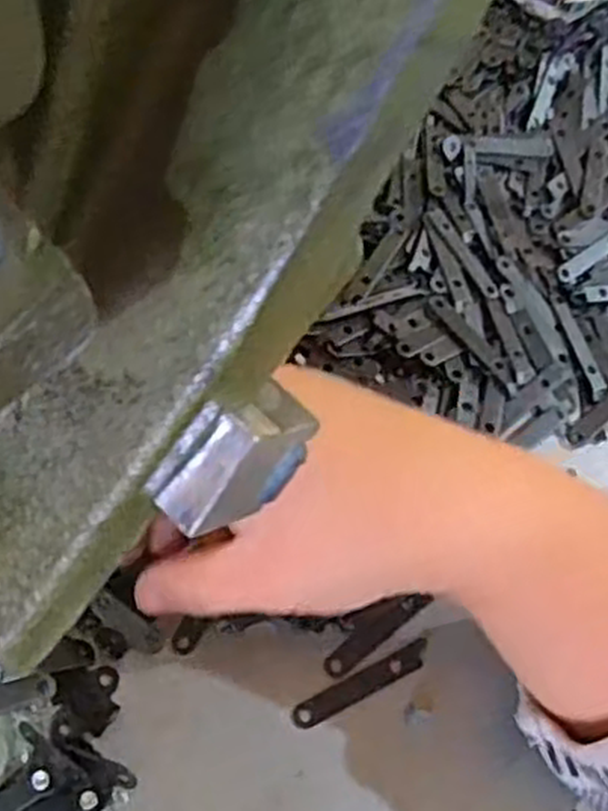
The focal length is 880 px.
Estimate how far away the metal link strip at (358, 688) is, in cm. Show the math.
Endpoints: (292, 722), (425, 649)
Physical span ~ 5.3 cm
Span in the image = sqrt((425 - 292)**2 + (722 - 649)**2) = 152 px
Distance from the camera = focal length * physical span / span in the image = 880 * 5.3 / 152 = 30.7 cm
